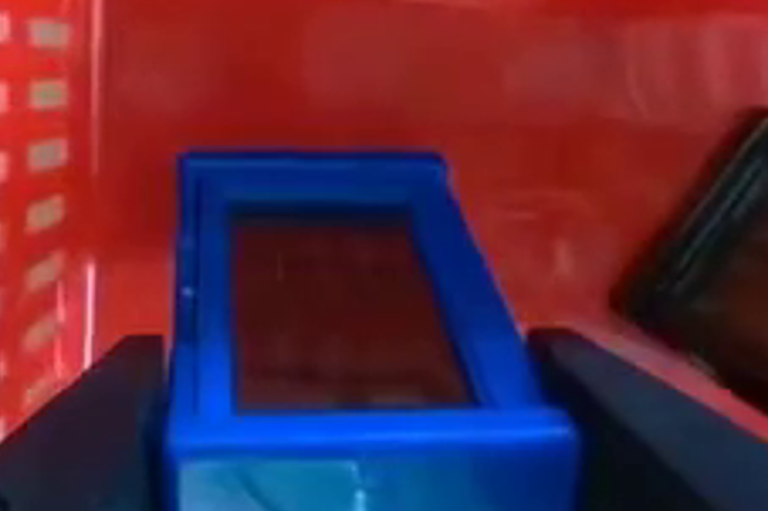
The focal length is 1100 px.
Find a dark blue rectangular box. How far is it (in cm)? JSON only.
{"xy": [353, 363], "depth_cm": 10.0}
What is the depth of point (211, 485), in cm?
8.4
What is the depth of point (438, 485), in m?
0.086
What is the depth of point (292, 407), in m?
0.092
